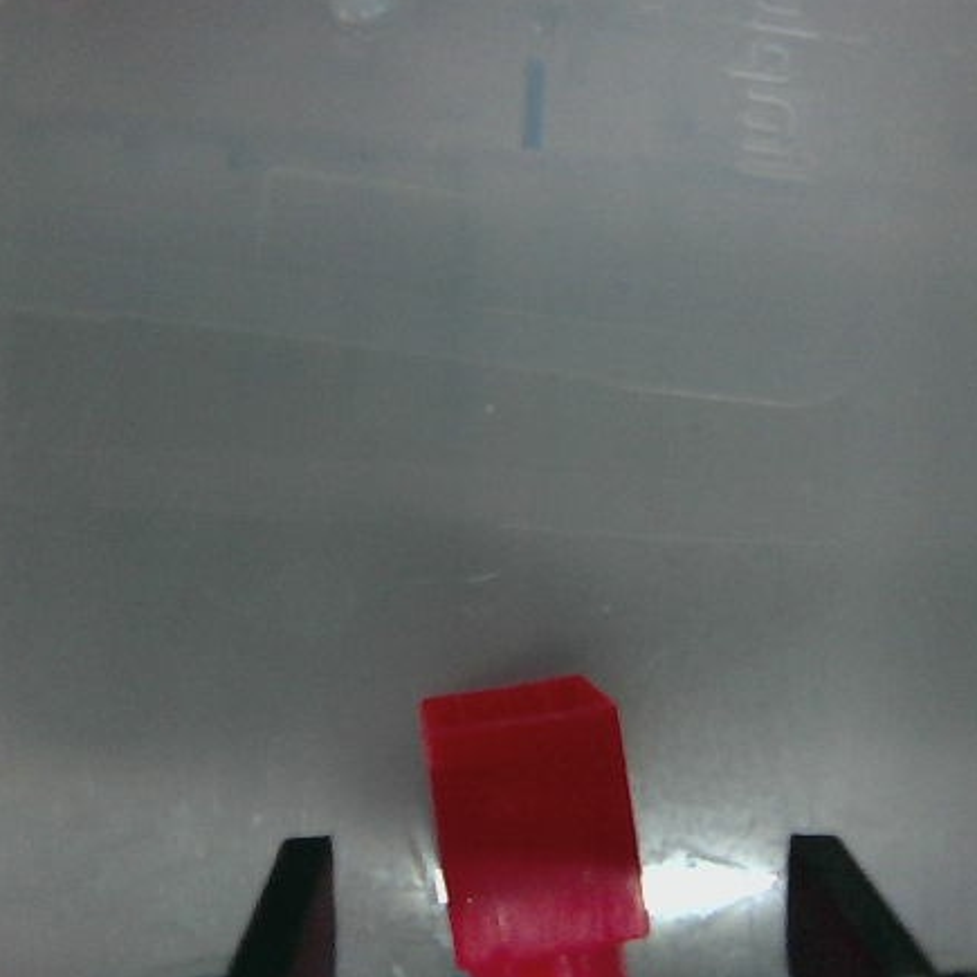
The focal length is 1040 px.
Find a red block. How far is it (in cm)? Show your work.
Position in the image: (524, 758)
Opposite edges: (445, 874), (636, 847)
Size in pixels = √((636 - 445)² + (874 - 847)²) = 193 px
Physical size ≈ 2.9 cm
Distance from the camera = focal length · physical size / size in pixels = 1040 · 2.9 / 193 = 15.6 cm
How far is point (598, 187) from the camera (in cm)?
20.2
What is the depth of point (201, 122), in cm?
19.4
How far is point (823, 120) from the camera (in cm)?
20.7
